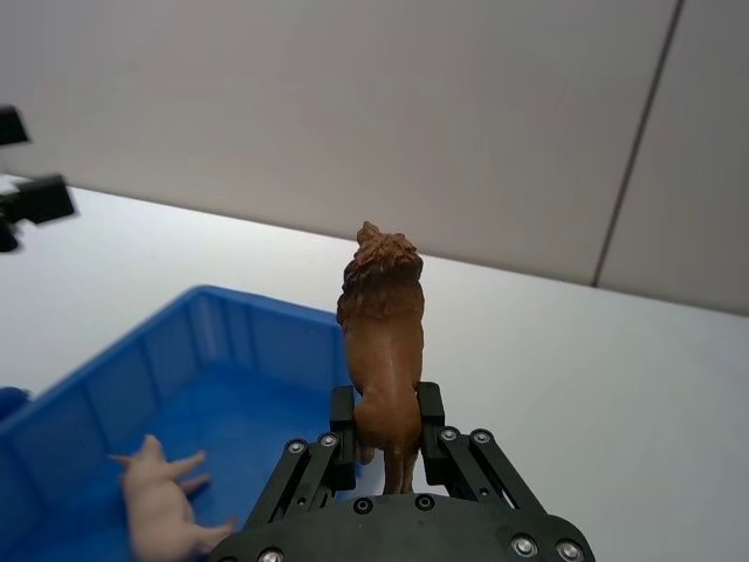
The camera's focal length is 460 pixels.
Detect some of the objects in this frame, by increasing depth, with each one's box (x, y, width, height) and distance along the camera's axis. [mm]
1. pink pig figurine: [110, 434, 124, 128]; 239 mm
2. blue plastic bin: [0, 287, 349, 275]; 376 mm

